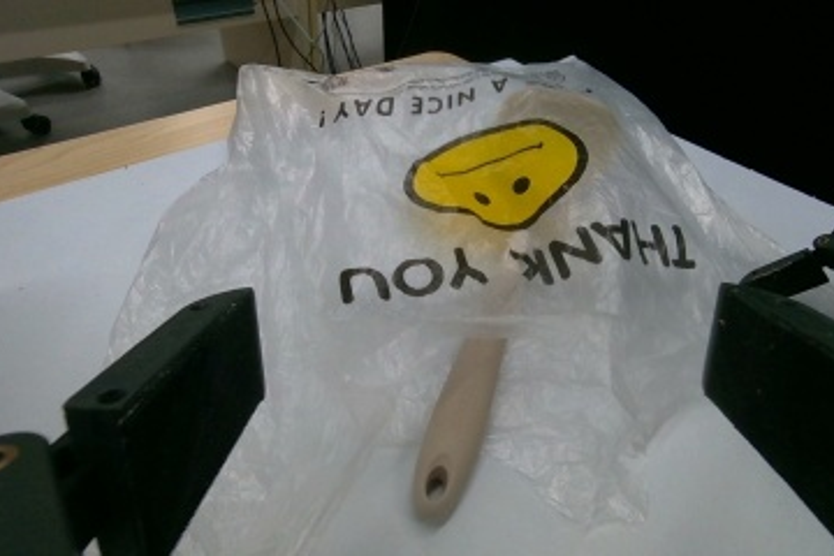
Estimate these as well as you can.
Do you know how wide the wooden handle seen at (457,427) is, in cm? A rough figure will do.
2 cm
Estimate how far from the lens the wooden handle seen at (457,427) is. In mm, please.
212 mm
